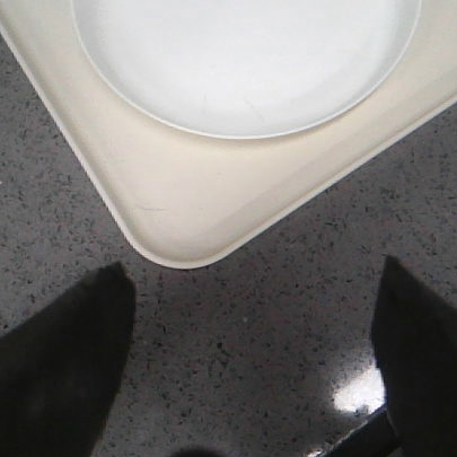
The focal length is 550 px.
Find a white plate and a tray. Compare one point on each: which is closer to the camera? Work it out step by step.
White plate: pixel (231, 37), depth ≈ 30.7 cm
Tray: pixel (189, 196), depth ≈ 27.9 cm
Compare the depths: 27.9 < 30.7
Closer to the camera: tray
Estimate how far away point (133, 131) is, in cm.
29.1
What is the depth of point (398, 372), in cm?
10.5
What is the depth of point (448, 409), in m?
0.09
